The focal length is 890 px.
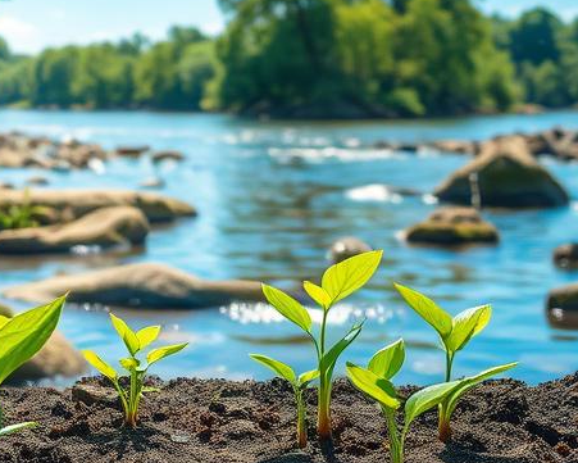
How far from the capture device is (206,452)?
2728 millimetres

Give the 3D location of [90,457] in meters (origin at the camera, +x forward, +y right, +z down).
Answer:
(2.60, -0.58, 0.65)

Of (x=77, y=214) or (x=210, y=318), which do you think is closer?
(x=210, y=318)

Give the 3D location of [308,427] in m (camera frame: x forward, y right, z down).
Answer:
(2.96, 0.05, 0.62)

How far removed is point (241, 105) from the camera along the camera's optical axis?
201 feet

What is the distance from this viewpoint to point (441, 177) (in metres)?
19.3

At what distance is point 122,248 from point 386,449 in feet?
23.7

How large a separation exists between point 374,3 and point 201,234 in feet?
177

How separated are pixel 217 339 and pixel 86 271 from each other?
2.49 meters

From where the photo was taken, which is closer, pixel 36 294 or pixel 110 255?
pixel 36 294

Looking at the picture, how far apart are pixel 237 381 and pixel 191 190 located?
13.1 meters

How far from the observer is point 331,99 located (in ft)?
183

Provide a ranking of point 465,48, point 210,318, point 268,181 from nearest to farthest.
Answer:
point 210,318 → point 268,181 → point 465,48

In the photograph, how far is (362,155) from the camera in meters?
25.2

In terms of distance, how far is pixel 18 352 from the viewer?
6.69ft

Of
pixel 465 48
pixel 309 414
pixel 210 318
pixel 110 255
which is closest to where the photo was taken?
pixel 309 414

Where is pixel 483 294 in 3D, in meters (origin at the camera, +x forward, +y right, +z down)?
(7.94, 1.63, 0.51)

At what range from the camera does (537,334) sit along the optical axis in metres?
6.50

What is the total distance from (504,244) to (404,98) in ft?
156

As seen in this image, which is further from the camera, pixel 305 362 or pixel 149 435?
pixel 305 362

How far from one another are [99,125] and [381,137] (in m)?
22.5

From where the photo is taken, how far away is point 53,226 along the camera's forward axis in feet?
32.6

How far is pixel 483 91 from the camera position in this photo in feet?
221
